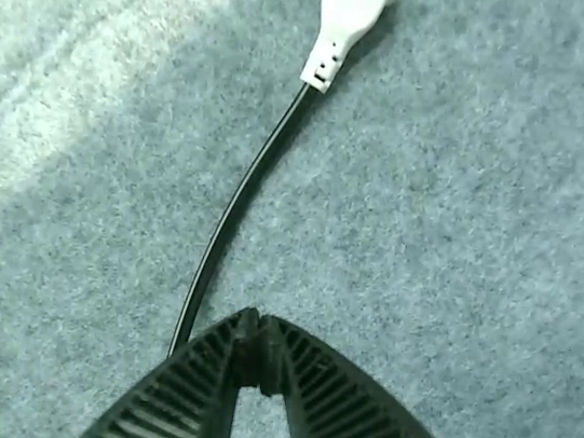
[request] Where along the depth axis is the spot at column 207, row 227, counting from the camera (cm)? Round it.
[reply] 17 centimeters
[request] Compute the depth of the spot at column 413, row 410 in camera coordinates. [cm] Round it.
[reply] 18 centimeters
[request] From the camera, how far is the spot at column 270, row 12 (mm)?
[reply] 166 millimeters
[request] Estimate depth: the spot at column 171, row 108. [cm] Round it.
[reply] 17 centimeters
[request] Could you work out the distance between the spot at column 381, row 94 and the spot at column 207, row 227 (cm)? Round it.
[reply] 8 centimeters
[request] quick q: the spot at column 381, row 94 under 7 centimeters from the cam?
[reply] no
